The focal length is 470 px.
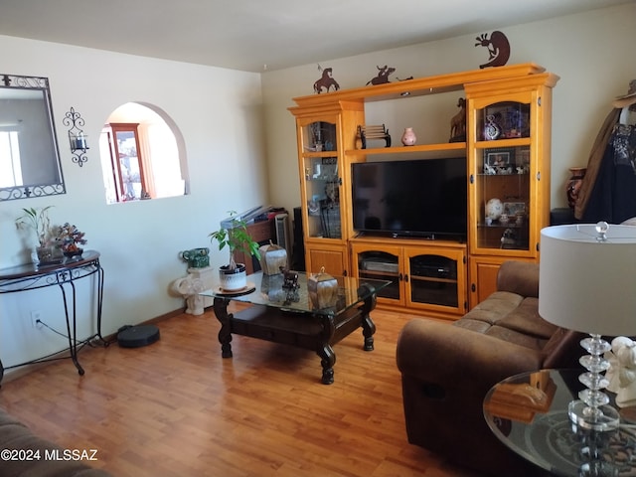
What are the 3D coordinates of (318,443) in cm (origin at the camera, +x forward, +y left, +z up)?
(241, 0, -104)

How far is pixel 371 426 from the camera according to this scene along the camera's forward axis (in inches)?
99.3

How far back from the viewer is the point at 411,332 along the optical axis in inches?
83.5

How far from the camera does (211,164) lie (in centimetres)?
495

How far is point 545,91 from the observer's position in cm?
358

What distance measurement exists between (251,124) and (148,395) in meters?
3.33

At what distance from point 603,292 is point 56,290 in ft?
12.0

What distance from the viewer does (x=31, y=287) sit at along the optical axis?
3.32m

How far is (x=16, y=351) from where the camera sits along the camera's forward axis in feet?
11.3

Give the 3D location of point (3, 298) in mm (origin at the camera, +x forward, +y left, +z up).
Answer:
(3367, 2231, -426)

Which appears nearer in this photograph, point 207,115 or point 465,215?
point 465,215

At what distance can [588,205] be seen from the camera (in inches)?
143

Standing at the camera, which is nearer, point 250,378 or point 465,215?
point 250,378

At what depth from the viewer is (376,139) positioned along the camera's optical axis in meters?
4.55

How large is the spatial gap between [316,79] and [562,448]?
14.4 feet

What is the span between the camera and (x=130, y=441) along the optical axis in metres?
2.52

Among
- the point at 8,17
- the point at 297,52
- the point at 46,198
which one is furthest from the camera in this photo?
the point at 297,52

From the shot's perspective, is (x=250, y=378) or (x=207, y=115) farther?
(x=207, y=115)

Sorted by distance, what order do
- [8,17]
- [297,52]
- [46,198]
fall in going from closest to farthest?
[8,17] < [46,198] < [297,52]

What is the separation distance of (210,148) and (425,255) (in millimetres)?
2453

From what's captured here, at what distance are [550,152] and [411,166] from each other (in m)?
1.12

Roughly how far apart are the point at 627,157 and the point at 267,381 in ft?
9.87

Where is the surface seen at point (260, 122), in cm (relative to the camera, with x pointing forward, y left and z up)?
(555, 67, 135)
